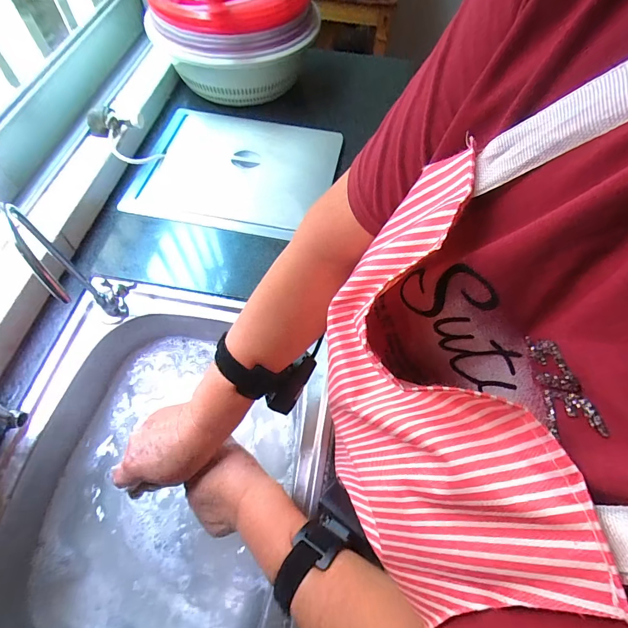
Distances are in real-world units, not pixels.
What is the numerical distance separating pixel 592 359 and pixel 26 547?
0.607 metres

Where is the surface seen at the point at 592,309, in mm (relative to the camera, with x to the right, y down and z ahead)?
(100, -2, 130)

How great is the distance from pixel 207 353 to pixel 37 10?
0.820 meters

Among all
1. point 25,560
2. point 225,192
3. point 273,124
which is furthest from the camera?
point 273,124

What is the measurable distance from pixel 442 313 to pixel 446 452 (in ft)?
0.221

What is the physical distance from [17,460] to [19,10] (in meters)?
0.752

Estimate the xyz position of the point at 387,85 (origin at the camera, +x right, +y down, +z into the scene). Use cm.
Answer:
(15.9, -49.6, 78.7)

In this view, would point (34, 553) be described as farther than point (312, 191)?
No

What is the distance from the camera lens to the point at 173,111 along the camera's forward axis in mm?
732

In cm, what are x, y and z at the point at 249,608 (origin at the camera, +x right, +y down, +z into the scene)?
(-7.6, 34.6, 42.6)

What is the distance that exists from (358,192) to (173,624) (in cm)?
52.6

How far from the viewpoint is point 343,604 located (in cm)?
25.7

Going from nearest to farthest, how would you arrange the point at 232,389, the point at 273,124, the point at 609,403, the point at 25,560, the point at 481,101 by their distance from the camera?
1. the point at 609,403
2. the point at 481,101
3. the point at 232,389
4. the point at 25,560
5. the point at 273,124

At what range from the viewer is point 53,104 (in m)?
0.676

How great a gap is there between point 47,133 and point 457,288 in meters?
0.820

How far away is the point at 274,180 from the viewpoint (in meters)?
0.623

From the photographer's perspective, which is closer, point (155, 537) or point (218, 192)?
point (155, 537)

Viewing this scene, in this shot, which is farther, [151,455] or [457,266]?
[151,455]

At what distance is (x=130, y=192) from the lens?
2.040 ft

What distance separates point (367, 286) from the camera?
22.3 cm

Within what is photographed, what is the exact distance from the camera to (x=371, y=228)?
25.5 centimetres

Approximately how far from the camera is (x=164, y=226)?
0.591 metres

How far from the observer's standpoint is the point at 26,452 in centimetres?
44.3
